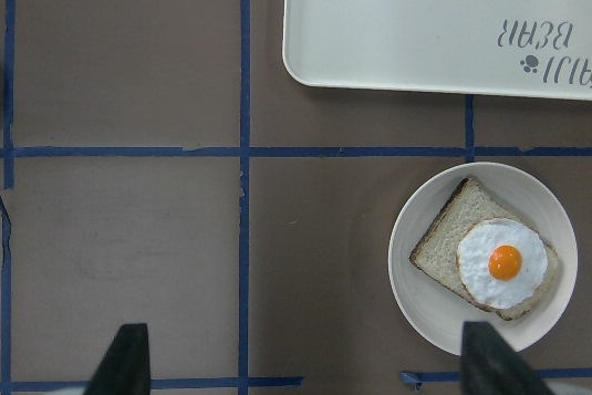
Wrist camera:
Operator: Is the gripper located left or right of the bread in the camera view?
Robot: Left
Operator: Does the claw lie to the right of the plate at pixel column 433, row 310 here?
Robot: No
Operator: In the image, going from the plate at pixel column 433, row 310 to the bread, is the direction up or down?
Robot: Up
